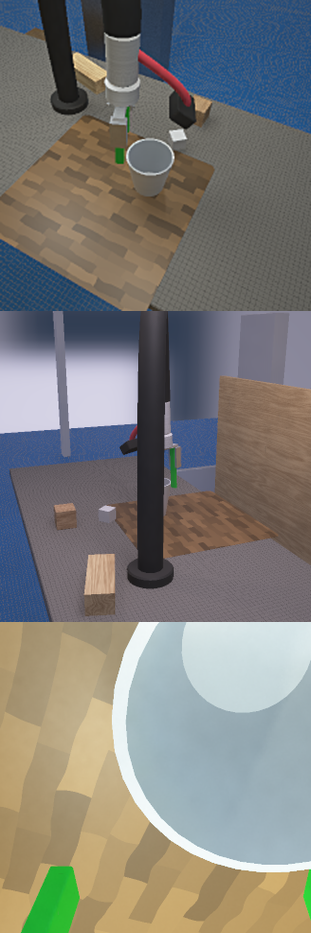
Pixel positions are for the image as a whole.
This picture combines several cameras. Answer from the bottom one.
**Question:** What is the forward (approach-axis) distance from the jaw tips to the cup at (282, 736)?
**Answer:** 0.054 m from the fingertips.

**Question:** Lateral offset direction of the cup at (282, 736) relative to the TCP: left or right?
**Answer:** From what I can see, right.

